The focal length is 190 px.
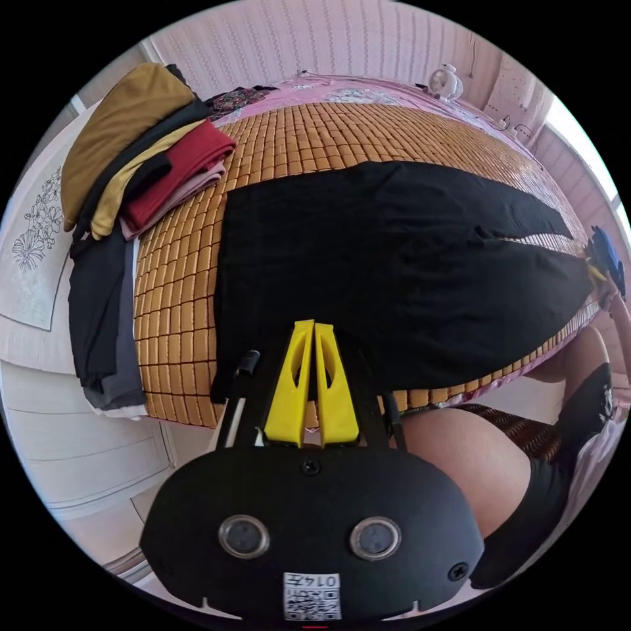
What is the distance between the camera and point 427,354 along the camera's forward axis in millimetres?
204

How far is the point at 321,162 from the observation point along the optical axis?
0.30 meters

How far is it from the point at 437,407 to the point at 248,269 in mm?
329

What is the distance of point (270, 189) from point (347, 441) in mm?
377

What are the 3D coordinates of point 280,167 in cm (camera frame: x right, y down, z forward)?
(-7.8, -32.8, 31.0)

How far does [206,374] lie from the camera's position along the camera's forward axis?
0.758ft

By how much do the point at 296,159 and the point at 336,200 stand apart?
0.614 ft

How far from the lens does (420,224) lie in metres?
0.23

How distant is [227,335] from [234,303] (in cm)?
4.5

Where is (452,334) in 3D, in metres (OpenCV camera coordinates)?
(0.176, 0.017, 0.203)

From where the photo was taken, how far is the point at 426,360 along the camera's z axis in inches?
8.02

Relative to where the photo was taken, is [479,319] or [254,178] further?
[254,178]

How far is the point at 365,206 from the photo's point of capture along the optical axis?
0.26 meters

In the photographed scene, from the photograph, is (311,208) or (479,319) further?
(311,208)

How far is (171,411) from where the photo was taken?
22.6 cm

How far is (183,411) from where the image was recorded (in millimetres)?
224

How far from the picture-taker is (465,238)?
224mm

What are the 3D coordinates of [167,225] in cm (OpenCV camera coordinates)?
(-35.1, -22.3, 31.0)

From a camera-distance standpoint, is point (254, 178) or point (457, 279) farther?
point (254, 178)

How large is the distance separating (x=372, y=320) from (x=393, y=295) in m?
0.04

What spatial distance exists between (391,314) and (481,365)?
0.16 metres
